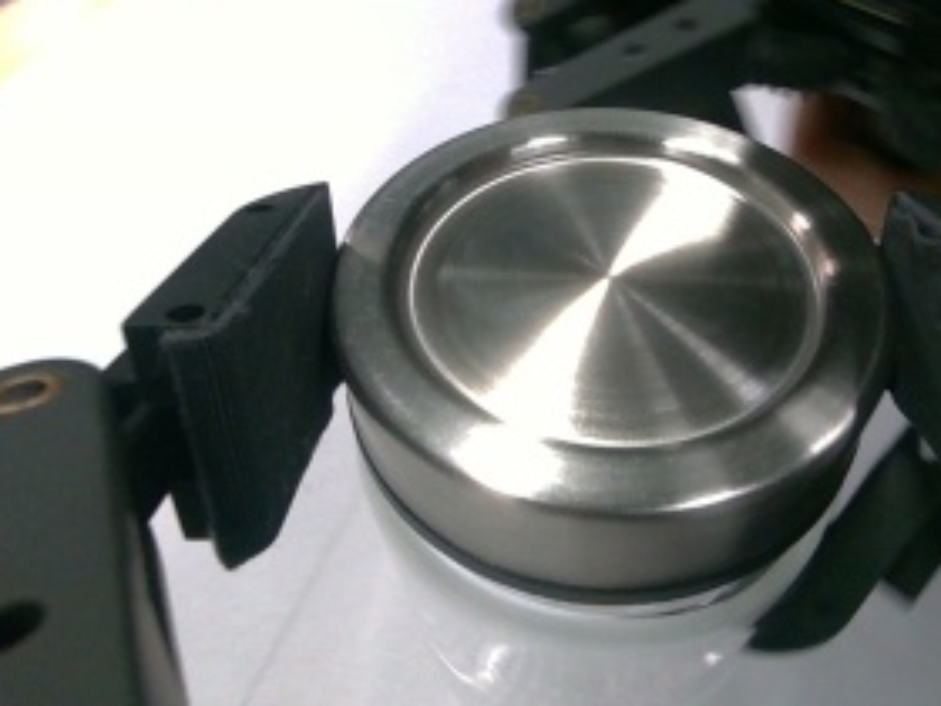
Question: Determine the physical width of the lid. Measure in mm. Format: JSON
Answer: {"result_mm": 64}

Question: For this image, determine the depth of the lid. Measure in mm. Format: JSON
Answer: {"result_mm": 92}

